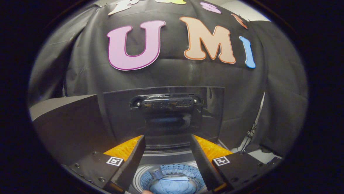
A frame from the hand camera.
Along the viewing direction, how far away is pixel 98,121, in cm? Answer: 21.1 centimetres.
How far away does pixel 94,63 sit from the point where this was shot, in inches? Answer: Roughly 13.7 inches.
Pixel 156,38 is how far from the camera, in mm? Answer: About 351 millimetres from the camera.
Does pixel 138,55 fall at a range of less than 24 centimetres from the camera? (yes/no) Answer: No
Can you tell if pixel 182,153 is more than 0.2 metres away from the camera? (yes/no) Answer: Yes
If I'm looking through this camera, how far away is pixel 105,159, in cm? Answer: The depth is 5.1 centimetres.
